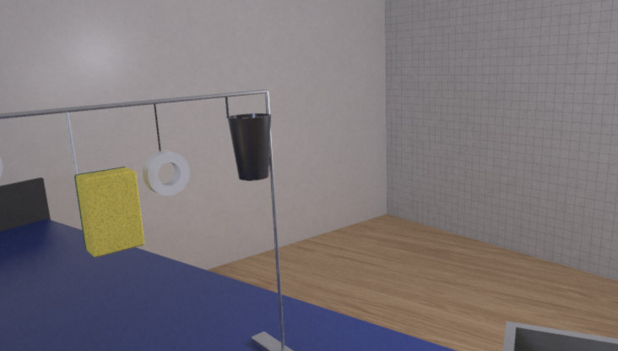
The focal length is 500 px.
What distance is the sponge at 110,211 from the camera at? A rough figure will do.

The camera is 61cm from the sponge at 110,211.

The cup at 251,145 vs the point at 135,179: is the first one farther from the camera? True or false?

True

nearer the camera? the point at 187,304 or the point at 268,338

Should be the point at 268,338.

Compare the depth of the point at 270,339 and the point at 555,318; which is closer to the camera?

The point at 270,339 is closer to the camera.

distance camera the point at 208,78
A rough figure will do.

277cm, roughly.

What's the camera's distance to the point at 75,281? A rough figure will do.

I'd say 124cm.

